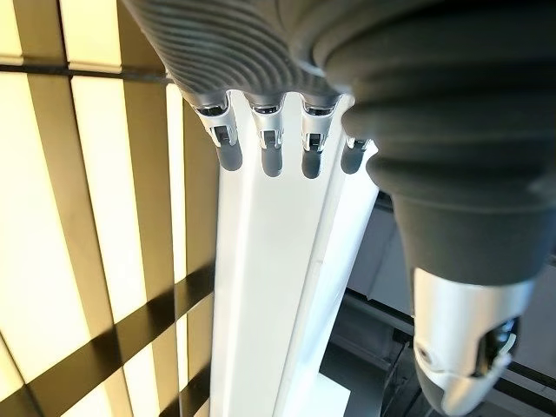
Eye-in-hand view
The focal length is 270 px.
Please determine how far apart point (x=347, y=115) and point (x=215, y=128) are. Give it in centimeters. 9.9
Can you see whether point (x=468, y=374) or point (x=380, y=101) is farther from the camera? point (x=468, y=374)
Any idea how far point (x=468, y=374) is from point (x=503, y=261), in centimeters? 4.2
